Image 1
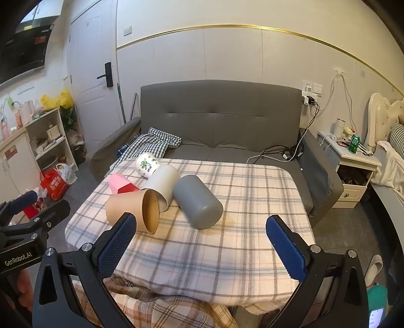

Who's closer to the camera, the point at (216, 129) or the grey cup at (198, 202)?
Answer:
The grey cup at (198, 202)
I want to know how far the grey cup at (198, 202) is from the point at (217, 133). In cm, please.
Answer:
Approx. 79.8 cm
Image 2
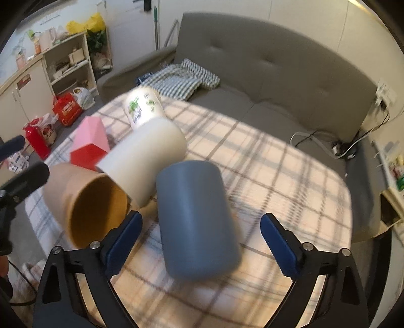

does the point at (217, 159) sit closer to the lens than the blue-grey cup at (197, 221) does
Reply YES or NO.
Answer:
NO
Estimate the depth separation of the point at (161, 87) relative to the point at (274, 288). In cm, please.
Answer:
Approx. 51.7 cm
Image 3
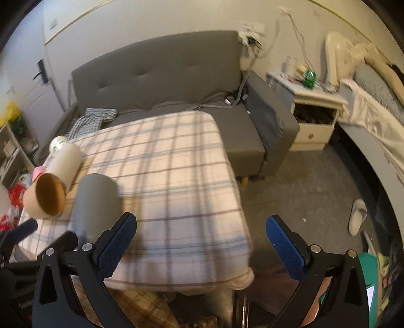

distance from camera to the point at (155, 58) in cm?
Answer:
Approx. 69.9 cm
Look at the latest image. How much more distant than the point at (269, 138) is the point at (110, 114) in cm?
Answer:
Approx. 26.4 cm
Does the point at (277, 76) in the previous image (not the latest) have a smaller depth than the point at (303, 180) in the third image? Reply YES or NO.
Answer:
YES
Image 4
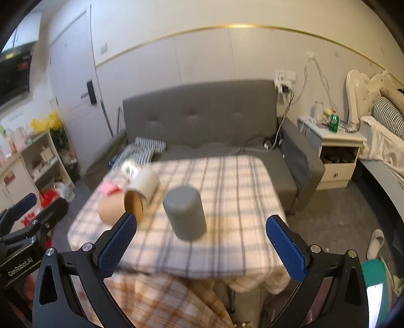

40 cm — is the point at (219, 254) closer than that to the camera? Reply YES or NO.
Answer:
YES
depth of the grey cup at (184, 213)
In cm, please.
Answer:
Approx. 24.4 cm
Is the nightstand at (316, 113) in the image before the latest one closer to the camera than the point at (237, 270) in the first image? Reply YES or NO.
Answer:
NO
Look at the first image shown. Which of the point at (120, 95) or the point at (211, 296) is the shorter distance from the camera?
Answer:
The point at (211, 296)
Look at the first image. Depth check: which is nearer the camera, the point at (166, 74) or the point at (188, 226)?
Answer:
The point at (188, 226)
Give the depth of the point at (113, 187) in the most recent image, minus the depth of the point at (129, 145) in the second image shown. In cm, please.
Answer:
22.7 cm
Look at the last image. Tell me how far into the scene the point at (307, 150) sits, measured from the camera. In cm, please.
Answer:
Approx. 63.4 cm
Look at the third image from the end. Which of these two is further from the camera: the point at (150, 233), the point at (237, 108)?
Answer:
The point at (237, 108)
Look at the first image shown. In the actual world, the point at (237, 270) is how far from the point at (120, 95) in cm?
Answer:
Approx. 133.3 cm
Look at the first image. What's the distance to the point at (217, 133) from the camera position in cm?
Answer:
Approx. 101.5 cm
